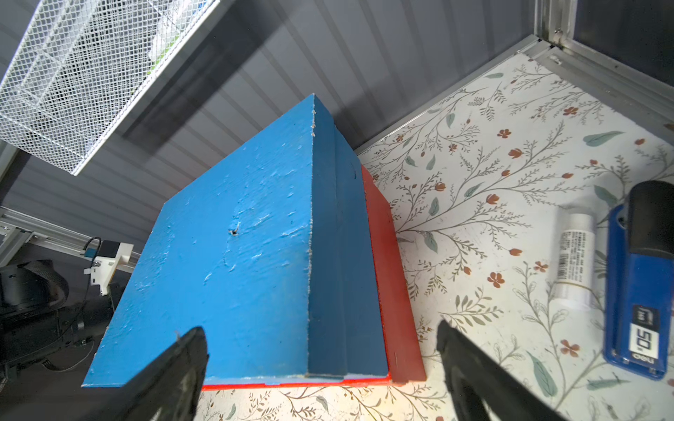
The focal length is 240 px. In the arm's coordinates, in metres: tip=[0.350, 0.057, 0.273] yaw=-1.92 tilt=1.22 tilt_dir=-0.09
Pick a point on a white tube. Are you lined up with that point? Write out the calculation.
White tube: pixel (572, 288)
Spot straight below the gripper: (462, 386)
Error right in the picture ≈ 0.128 m
Error up in the picture ≈ 0.068 m
Picture right, in the arm's axes = (cos(yaw), sin(yaw)) = (cos(-1.92), sin(-1.92)) = (-0.342, -0.940)
Picture up, in the arm's axes = (-sin(yaw), cos(yaw)) = (0.940, -0.342)
Move = error right × picture right + error up × picture up = 0.128 × (-0.342, -0.940) + 0.068 × (0.940, -0.342) = (0.020, -0.144) m
New position = tip + move = (0.350, 0.057) + (0.020, -0.144) = (0.370, -0.087) m
Length of the move = √(0.020² + (-0.144)²) = 0.145 m
Lined up (within 0.02 m)? 0.145 ≥ 0.02, so no
